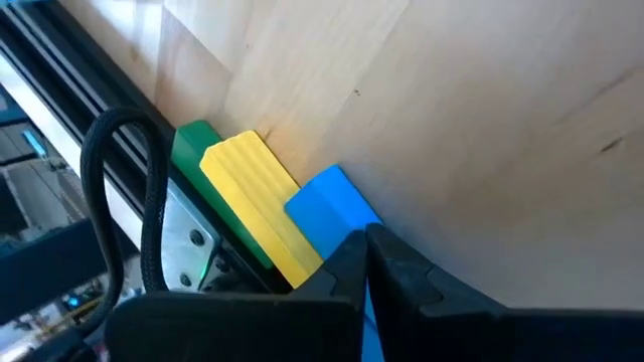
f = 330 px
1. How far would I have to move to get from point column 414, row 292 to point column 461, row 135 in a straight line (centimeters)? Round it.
4 cm
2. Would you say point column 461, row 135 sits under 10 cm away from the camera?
yes
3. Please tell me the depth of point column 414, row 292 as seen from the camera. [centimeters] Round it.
6 cm
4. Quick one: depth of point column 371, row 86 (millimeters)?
93 mm
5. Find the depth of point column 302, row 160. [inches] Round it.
5 in
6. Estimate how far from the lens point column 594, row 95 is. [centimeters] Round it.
6 cm
